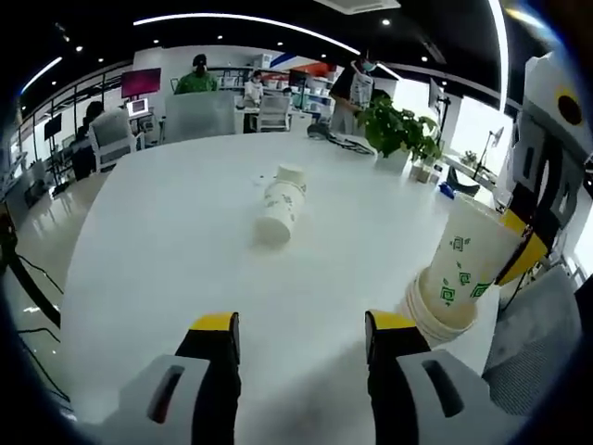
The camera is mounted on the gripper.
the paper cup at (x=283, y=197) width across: 1.9 inches.
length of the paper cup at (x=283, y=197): 4.1 inches.
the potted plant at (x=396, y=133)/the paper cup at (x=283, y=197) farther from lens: The potted plant.
